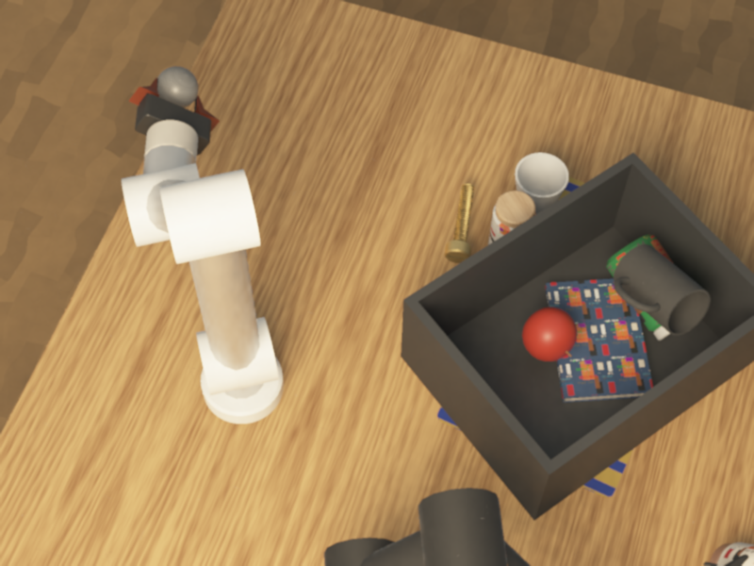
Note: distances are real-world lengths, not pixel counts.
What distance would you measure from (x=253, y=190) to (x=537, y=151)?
1.460ft

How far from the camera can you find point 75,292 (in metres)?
1.94

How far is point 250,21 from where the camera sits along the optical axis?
7.192ft

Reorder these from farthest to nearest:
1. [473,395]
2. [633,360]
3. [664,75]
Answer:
[664,75], [633,360], [473,395]

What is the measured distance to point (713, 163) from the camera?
205.8 cm

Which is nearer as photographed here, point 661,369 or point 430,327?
point 430,327

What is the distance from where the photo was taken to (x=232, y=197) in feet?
4.66

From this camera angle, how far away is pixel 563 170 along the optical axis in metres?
1.96

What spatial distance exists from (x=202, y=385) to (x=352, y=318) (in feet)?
0.79

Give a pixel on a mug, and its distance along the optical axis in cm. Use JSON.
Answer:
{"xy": [660, 290], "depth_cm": 174.3}

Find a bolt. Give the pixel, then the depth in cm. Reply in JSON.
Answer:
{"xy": [459, 241], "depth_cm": 194.3}

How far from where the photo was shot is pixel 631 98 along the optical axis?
6.950 feet

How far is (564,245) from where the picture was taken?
6.316 ft

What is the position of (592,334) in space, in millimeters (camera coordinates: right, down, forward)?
(306, 73, 1891)

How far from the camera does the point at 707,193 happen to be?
2031 mm

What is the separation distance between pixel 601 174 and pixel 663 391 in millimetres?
334

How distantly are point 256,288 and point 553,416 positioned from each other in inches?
18.43

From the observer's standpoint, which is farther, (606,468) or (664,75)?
(664,75)

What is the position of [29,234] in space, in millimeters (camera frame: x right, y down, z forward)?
(-780, -109, 2988)
